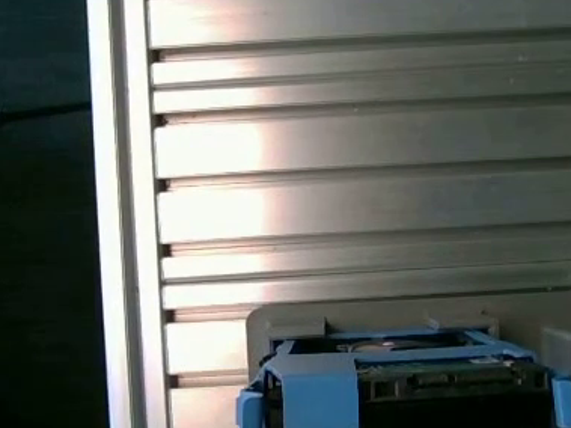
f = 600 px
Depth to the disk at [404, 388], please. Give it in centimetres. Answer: 20.2 centimetres.
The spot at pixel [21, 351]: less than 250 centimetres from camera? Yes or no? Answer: Yes.
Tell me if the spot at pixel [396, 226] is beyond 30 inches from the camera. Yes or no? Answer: No.
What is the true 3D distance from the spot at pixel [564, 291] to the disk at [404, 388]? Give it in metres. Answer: 0.191 metres.
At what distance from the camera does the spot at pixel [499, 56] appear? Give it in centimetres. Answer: 35.9 centimetres.
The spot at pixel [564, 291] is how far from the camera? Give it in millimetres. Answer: 344 millimetres.
